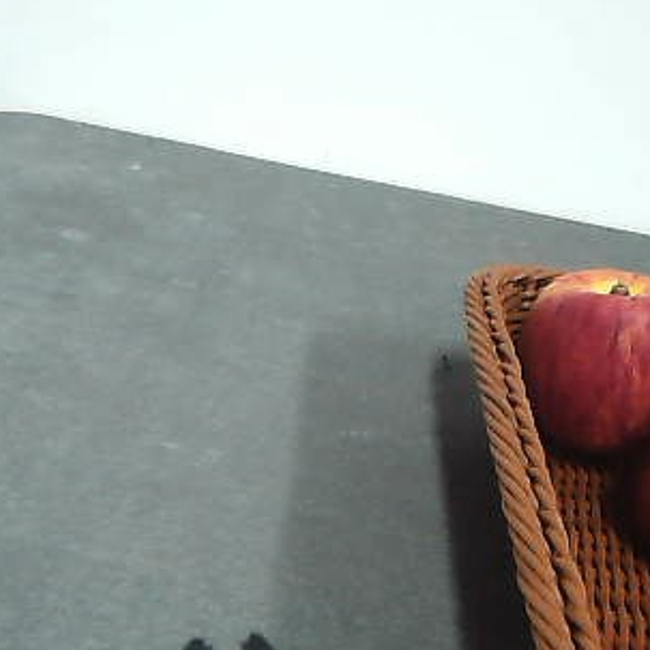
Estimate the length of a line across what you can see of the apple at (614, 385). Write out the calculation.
Physical size: about 7.0 cm
Endpoints: (614, 271), (614, 449)
Size in pixels = 449 - 271 = 178 px
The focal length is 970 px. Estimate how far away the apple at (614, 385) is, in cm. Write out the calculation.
Depth = focal length * physical size / size in pixels = 970 * 7.0 / 178 = 38.1 cm
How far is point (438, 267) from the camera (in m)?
0.590
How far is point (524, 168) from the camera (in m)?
0.699
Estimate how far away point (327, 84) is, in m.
0.683
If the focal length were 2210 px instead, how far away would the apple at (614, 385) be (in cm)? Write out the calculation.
Depth = focal length * physical size / size in pixels = 2210 * 7.0 / 178 = 86.9 cm
